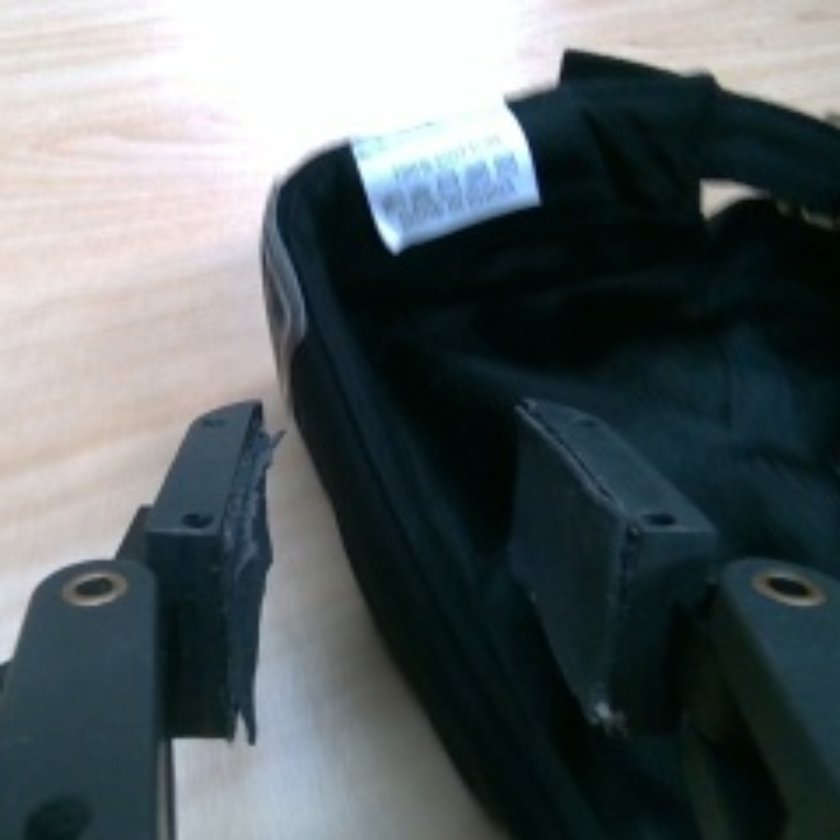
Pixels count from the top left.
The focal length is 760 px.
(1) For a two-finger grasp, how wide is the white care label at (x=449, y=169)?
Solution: 1.9 cm wide.
